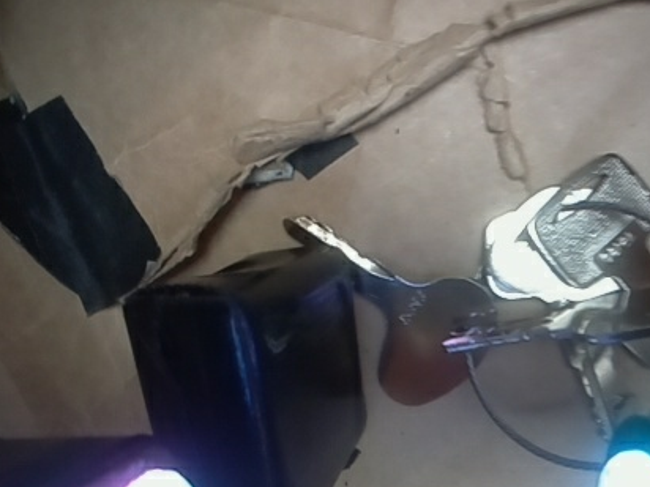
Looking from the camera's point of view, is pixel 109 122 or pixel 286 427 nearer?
pixel 286 427

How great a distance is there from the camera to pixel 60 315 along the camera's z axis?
12.1 cm

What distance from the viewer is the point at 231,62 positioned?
11.4cm

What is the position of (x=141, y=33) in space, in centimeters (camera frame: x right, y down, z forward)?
(-4.0, -4.6, 11.7)

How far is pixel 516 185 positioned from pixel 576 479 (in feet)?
0.21

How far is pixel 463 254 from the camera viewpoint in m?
0.11

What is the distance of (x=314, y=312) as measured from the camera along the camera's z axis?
0.09 metres

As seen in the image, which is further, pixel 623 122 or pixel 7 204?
pixel 7 204

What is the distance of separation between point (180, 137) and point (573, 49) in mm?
83

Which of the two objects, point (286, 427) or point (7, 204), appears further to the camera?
point (7, 204)

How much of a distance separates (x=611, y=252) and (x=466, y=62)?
4.8 centimetres

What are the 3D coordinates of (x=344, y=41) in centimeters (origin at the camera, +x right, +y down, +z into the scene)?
(0.4, -4.1, 10.9)

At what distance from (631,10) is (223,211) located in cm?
9.3

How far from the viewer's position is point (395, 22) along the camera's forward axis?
0.350ft

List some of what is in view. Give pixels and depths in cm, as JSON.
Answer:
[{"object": "black box", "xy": [248, 388], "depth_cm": 7.3}]

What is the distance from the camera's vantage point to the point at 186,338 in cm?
7.5

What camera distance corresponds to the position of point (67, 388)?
0.12 metres

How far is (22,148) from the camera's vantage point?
124mm
